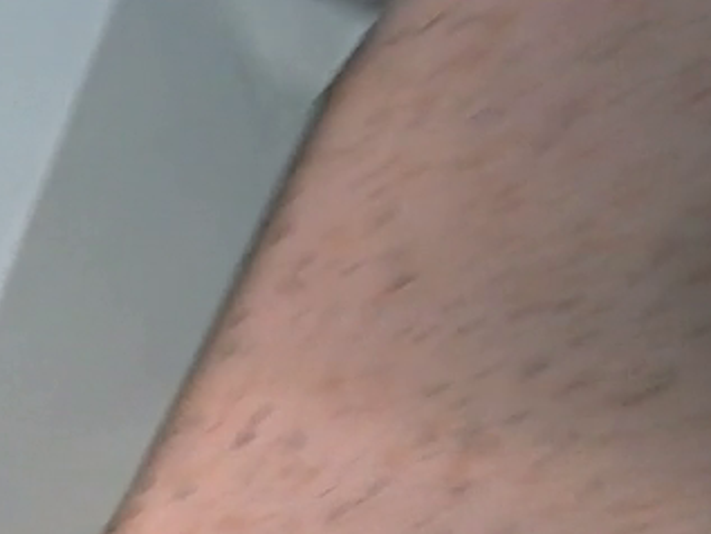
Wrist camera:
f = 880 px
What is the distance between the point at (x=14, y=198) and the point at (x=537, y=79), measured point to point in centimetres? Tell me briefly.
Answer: roughly 8.6 cm
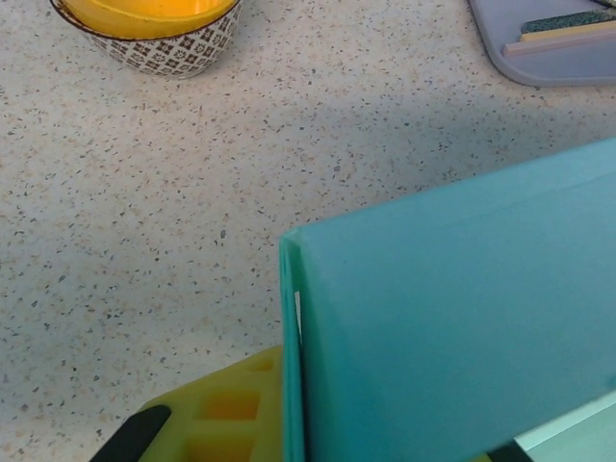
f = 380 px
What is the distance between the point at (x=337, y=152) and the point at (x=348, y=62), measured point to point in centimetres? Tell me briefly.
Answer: roughly 8.1 cm
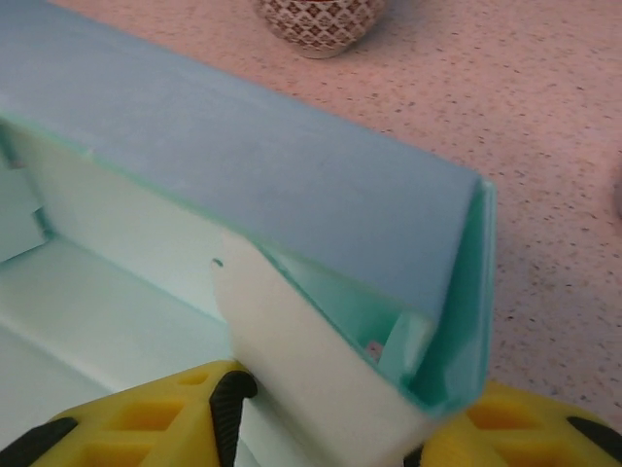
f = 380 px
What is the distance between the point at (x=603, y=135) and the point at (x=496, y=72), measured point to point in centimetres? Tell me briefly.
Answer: roughly 8.4 cm
